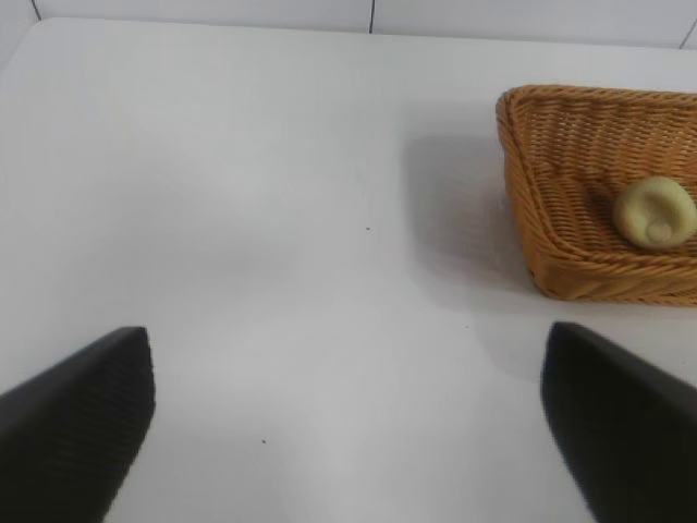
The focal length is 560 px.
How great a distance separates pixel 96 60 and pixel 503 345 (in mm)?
524

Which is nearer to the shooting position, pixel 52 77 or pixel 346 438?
pixel 346 438

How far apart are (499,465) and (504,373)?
0.067 m

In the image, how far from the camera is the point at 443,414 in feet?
1.252

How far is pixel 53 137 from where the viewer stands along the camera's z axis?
0.532 metres

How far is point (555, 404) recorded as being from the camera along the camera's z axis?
118 mm

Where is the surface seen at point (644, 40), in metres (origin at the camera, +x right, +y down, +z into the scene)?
(0.372, -0.258, 0.738)

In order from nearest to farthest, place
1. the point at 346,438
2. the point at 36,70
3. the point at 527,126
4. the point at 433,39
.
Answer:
1. the point at 346,438
2. the point at 527,126
3. the point at 36,70
4. the point at 433,39

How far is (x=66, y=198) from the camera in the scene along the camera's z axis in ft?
1.575

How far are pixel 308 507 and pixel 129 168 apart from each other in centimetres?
33.5

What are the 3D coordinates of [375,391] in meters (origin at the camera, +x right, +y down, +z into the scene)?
(0.013, 0.105, 0.387)

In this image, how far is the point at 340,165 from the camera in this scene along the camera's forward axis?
21.13 inches

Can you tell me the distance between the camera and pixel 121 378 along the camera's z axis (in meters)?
0.107

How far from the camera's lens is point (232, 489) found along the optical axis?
0.341 metres

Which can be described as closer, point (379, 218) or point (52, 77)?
point (379, 218)

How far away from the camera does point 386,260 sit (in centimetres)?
46.1

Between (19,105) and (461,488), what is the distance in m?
0.536

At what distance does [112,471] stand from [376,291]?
34.1 cm

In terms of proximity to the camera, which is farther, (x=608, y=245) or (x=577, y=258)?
(x=608, y=245)

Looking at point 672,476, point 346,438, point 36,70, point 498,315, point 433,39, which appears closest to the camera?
point 672,476

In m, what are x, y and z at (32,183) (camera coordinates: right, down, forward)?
(-0.281, -0.048, 0.489)

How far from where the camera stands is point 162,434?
357mm

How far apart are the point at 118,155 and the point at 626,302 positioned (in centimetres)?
45.9
